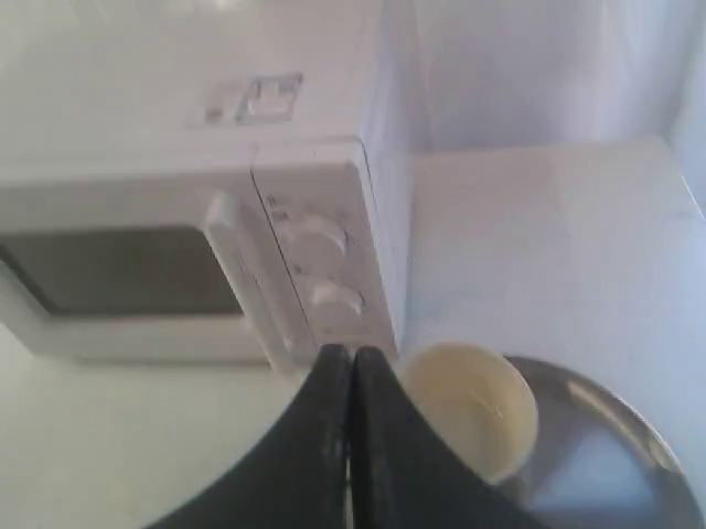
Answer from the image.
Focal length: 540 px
- measured distance the microwave located at (222, 198) to pixel (46, 508) (cm): 37.7
- greater camera distance (pixel (652, 114), pixel (20, 397)): pixel (652, 114)
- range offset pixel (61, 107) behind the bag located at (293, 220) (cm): No bag in view.
